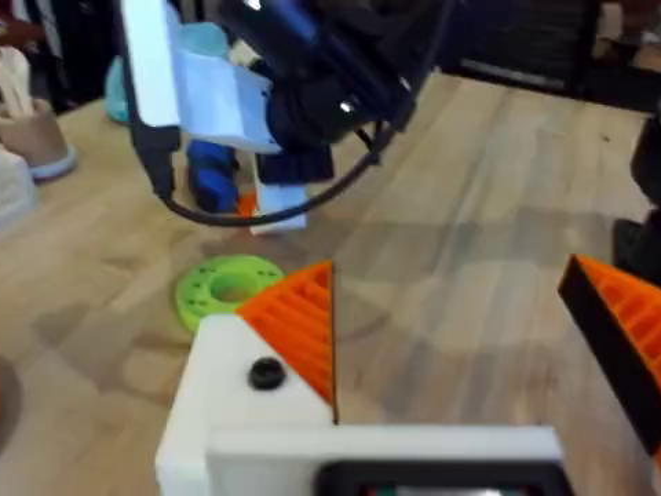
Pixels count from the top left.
Measure the spot at (598, 66) to the spot at (555, 335), straight line.
[A] 59.8 inches
[B] 118.8 inches
[C] 236.1 inches
[D] 468.9 inches
A
Less than 100 inches from the camera: is that where the spot at (598, 66) is?
[A] No
[B] Yes
B
Depth estimate for the spot at (10, 90), please.
[A] 20.8 inches
[B] 13.5 inches
A
From the camera's point of view, which is nearer: the spot at (555, 335) or the spot at (439, 87)?
[A] the spot at (555, 335)
[B] the spot at (439, 87)
A
Depth check: is the spot at (157, 329) in front of the spot at (340, 94) from the camera's point of view?
[A] Yes
[B] No
B
